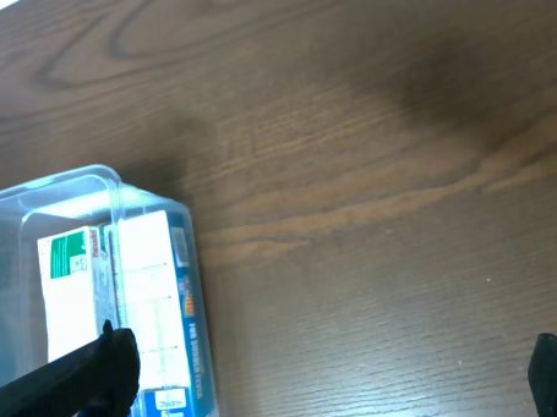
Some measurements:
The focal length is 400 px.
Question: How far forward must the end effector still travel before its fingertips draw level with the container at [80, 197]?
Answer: 204 mm.

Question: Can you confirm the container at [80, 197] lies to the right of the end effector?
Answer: Nope

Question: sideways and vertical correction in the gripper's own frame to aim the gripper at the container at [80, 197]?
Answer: 192 mm to the left and 38 mm down.

